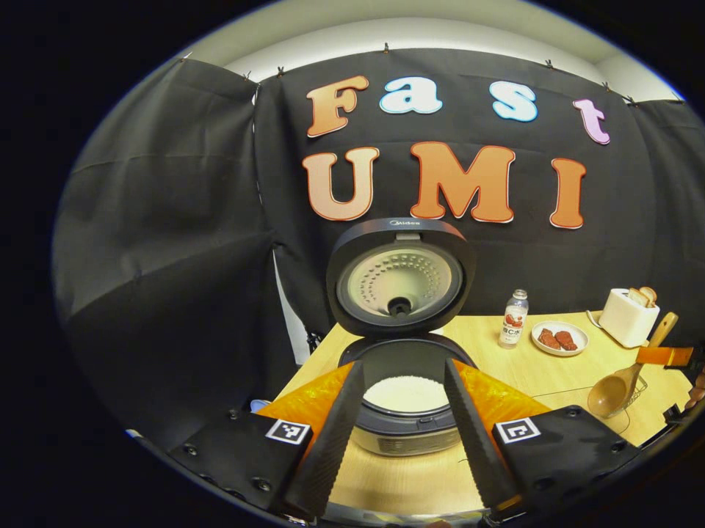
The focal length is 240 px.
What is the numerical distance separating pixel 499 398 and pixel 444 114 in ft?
2.818

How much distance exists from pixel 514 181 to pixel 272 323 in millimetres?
1194

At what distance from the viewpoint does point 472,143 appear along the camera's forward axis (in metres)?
0.592

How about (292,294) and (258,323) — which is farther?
(292,294)

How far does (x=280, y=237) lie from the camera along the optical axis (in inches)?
40.25

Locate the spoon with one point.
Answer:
[615, 385]

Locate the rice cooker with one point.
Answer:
(405,400)

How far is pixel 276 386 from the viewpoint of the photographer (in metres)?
1.029

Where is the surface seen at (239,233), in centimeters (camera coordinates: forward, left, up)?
(87.6, 47.0, 14.0)

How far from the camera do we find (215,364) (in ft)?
2.333

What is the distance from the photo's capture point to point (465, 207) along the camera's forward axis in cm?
66.6

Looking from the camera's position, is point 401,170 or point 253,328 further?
point 253,328

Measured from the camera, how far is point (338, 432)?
7.9cm

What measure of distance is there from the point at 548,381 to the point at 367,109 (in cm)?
110.4

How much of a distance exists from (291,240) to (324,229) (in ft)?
0.626

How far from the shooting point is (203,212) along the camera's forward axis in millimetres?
711

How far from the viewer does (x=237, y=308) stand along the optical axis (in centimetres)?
85.6

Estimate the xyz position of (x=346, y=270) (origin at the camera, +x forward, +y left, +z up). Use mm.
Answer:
(322, 9, -10)

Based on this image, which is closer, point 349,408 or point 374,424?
point 349,408
